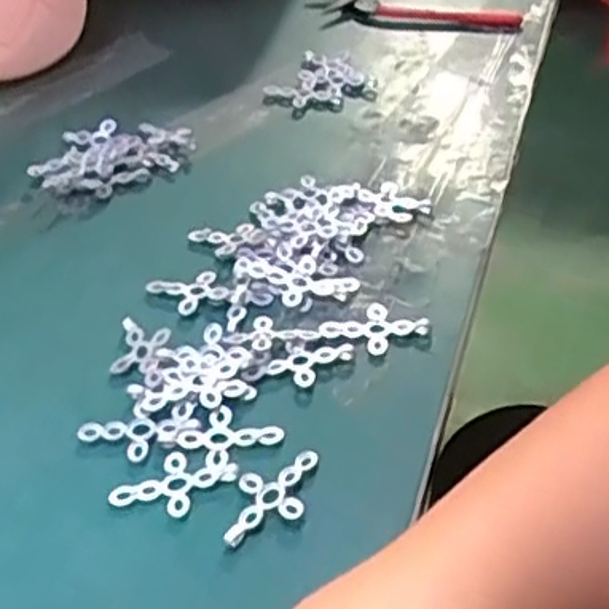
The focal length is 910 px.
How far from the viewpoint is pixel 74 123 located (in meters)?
0.542

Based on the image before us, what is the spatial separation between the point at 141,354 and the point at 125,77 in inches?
9.66

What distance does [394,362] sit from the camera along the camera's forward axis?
0.402 meters

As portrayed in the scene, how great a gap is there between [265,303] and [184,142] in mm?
141

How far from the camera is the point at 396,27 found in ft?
2.017

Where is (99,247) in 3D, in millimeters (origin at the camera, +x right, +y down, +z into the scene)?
(-106, -29, 479)

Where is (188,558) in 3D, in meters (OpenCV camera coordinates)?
(-0.042, 0.094, 0.340)

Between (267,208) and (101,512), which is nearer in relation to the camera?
(101,512)

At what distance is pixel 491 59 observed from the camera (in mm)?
583

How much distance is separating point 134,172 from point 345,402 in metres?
0.201

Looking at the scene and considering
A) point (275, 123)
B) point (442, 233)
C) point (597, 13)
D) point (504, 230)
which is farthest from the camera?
point (597, 13)

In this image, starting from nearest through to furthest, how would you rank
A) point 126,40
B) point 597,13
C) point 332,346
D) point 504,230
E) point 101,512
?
point 101,512
point 332,346
point 126,40
point 504,230
point 597,13

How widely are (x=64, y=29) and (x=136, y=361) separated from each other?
265 millimetres

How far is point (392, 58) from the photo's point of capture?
0.580m

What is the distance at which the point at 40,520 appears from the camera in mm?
357

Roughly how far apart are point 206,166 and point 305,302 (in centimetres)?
12.7

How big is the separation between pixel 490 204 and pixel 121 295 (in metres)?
0.195

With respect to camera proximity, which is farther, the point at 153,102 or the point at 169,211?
the point at 153,102

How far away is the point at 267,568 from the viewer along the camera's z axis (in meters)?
0.338

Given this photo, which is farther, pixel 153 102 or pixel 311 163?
pixel 153 102

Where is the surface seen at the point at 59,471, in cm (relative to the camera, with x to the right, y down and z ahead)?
(-9.8, 6.7, 37.3)

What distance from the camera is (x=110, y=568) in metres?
0.338

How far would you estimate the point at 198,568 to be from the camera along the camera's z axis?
337 mm
